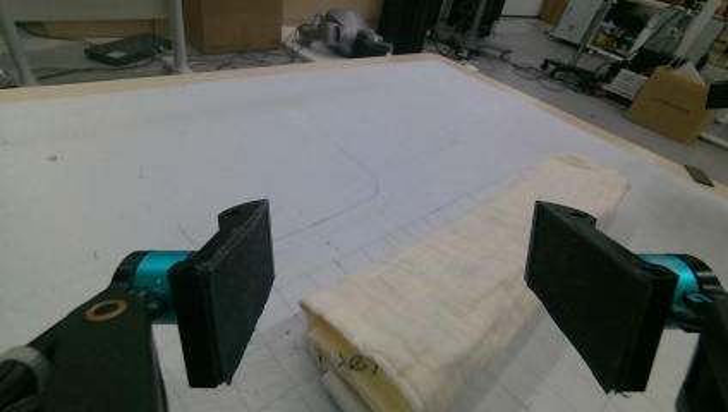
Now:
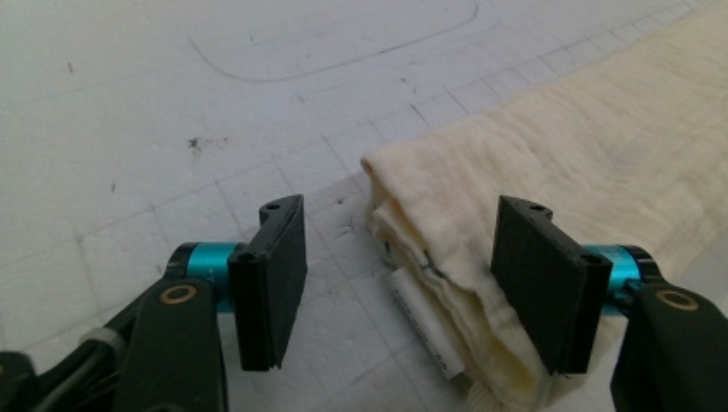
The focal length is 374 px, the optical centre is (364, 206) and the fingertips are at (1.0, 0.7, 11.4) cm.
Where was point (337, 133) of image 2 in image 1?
[284, 284]
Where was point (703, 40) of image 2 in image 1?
[514, 203]
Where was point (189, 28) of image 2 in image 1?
[179, 219]
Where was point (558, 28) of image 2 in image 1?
[434, 195]
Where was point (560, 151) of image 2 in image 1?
[431, 276]
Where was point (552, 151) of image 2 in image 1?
[426, 276]
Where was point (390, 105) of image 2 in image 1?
[320, 262]
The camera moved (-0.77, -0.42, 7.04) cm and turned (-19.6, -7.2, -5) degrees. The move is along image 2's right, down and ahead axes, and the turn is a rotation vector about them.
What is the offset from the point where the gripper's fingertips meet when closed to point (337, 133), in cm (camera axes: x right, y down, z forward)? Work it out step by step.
Match in image 1: (284, 284)
Lens distortion: small, but the shift is too small to rely on once the turn is undone
Depth by eye ≈ 13.6 cm
Right of the camera = (x − centre x) × depth / focal length = (337 − 364) × 13.6 / 374 = -1.0 cm
Down from the camera = (y − centre y) × depth / focal length = (133 − 206) × 13.6 / 374 = -2.7 cm
Offset = (right, down, depth) − fingertips = (-1.0, -2.7, 13.6) − (1.0, 0.7, 11.4) = (-2.0, -3.4, 2.2) cm
Between the fingers? no
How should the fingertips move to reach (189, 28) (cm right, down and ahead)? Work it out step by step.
Match in image 1: (179, 219)
Lens distortion: small
Without the rotation = (179, 219) rotated by (19.6, 7.2, 5) degrees = (232, 76)
Parallax in y = 76 − 28 = 48 px
Pixels from centre = 76 − 206 = -130 px
Depth = (focal length × move down − pixels from centre × move ahead) / parallax = (374 × (-0.42) − (-130) × 7.04) / 48 = (-157.08 − (-915.2)) / 48 = 758.12 / 48 = 15.8 cm
Right of the camera = (x − centre x) × depth / focal length = (189 − 364) × 15.8 / 374 = -7.4 cm
Down from the camera = (y − centre y) × depth / focal length = (28 − 206) × 15.8 / 374 = -7.5 cm
Offset = (right, down, depth) − fingertips = (-7.4, -7.5, 15.8) − (1.0, 0.7, 11.4) = (-8.4, -8.2, 4.4) cm
Between the fingers? no
